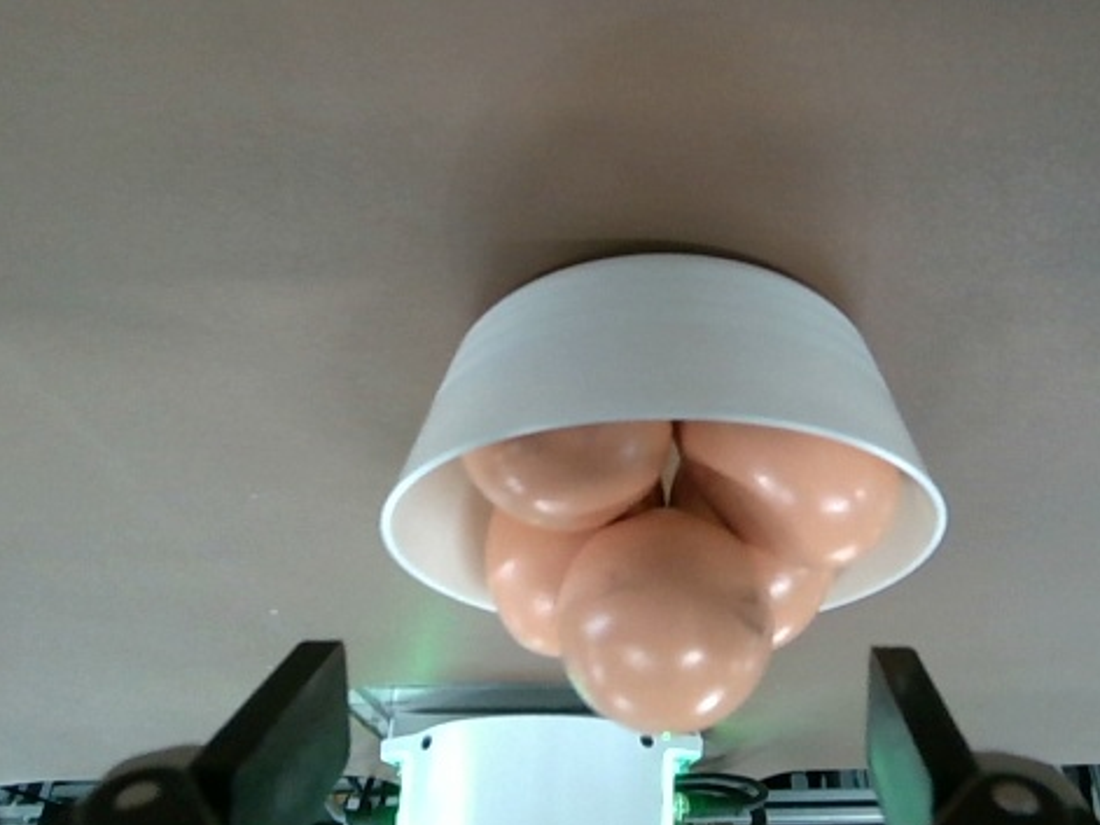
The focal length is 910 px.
Q1. How should the orange-brown egg located at (666, 643) be displaced, using the camera's left/right, up/down and forward/back directions, so that it sits where the white bowl located at (627, 335) is? Give it in centimetres.
A1. left 0.7 centimeters / up 5.5 centimeters / back 0.1 centimeters

Q2. Is the orange-brown egg narrow enough to fit between gripper fingers that open to 2.4 centimeters?
A2. nope

